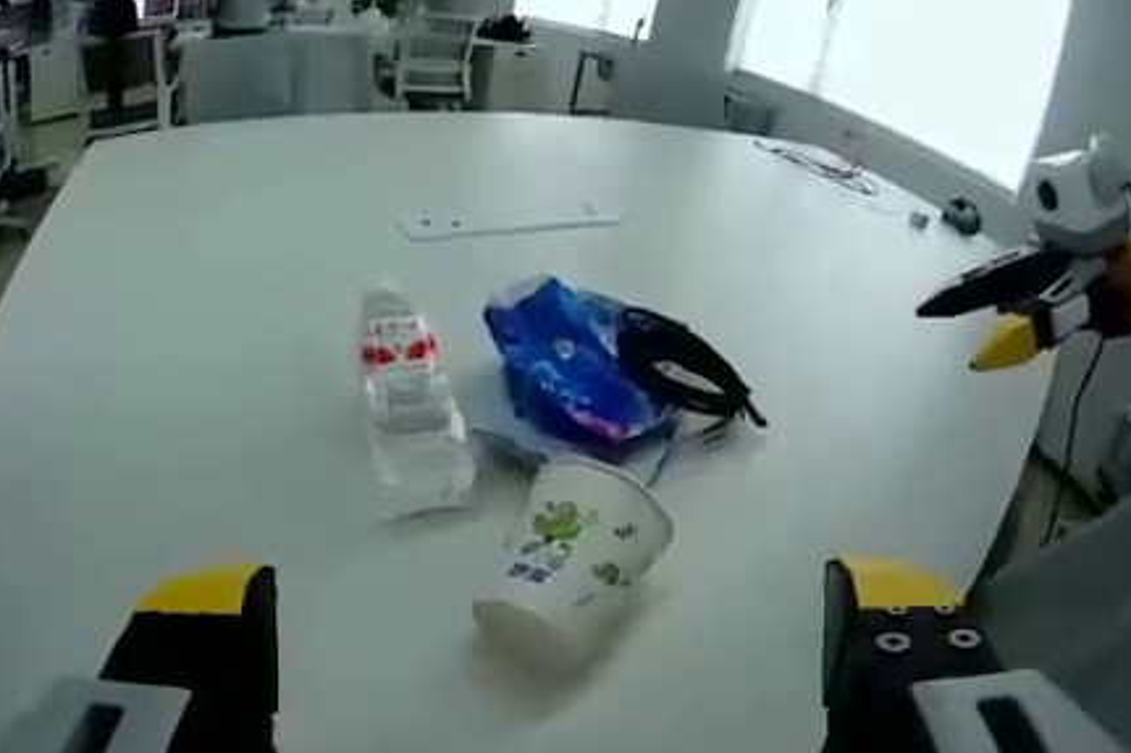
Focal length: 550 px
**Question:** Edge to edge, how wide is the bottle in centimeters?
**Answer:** 4.8

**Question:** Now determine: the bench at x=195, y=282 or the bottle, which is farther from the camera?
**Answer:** bench

